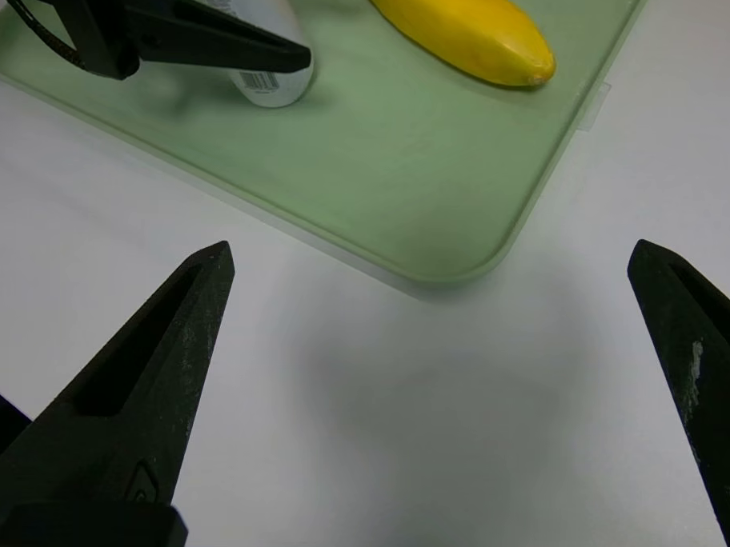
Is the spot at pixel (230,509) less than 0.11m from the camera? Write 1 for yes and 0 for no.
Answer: 0
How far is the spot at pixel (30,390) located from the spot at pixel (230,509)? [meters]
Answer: roughly 0.124m
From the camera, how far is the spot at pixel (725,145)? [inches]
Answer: That's 9.0in.
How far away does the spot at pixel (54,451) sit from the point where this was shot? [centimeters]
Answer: Depth: 6.9cm.
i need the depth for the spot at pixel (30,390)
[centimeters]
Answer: That's 26.0cm.
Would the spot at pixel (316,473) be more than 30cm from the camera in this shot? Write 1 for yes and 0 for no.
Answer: 0
